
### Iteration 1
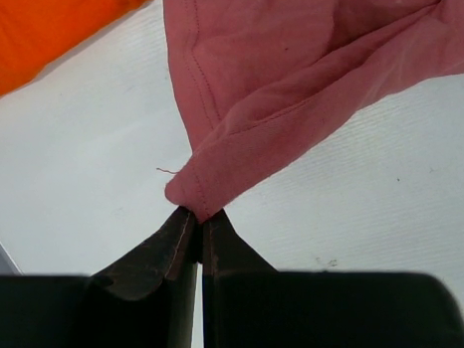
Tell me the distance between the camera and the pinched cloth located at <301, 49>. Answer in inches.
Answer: Its depth is about 8.9 inches.
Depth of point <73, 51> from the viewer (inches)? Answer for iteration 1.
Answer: Roughly 10.7 inches.

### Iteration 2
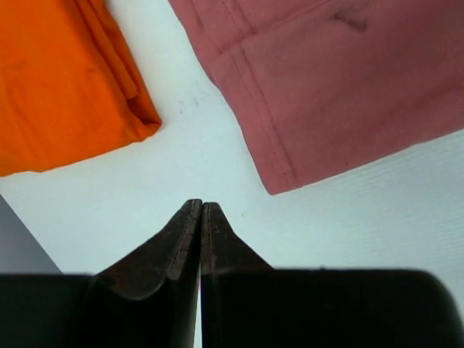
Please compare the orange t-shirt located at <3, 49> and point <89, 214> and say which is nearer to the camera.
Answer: Closer: the orange t-shirt located at <3, 49>

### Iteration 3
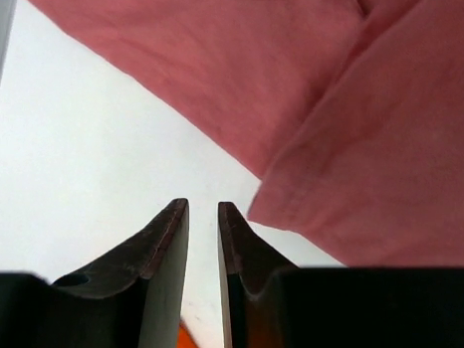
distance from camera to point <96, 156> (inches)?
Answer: The camera is 11.2 inches from point <96, 156>.
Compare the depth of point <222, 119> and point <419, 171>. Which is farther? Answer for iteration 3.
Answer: Point <222, 119> is the more distant one.
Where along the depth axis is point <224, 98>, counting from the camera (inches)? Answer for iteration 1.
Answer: Roughly 9.7 inches.

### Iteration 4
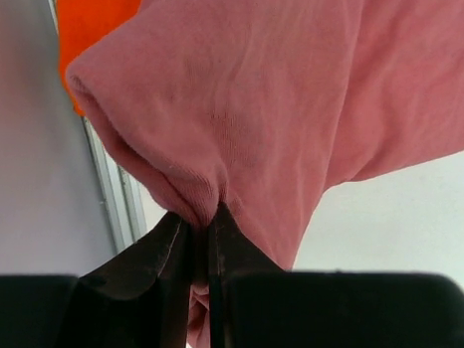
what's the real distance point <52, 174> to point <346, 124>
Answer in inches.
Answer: Close to 8.9 inches.
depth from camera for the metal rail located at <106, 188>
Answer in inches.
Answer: 15.3 inches, roughly.
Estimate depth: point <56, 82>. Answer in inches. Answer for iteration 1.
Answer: 11.2 inches or so.
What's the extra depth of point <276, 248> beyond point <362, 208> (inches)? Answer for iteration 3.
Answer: Roughly 1.9 inches farther from the camera.
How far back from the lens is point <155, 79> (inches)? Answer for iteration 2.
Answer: About 9.3 inches.
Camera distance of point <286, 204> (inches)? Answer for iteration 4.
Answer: Roughly 7.6 inches from the viewpoint.
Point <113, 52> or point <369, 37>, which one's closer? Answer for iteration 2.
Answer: Point <369, 37>, by the look of it.
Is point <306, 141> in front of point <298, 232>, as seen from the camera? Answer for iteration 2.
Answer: yes
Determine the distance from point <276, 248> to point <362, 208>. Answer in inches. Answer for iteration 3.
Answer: Roughly 2.6 inches.
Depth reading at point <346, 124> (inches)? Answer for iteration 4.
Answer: About 10.2 inches.
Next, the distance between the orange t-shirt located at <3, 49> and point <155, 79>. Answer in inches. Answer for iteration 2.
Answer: About 4.3 inches apart.
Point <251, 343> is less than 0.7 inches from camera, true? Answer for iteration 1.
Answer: no
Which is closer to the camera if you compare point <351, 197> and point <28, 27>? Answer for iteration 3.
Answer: That would be point <351, 197>.
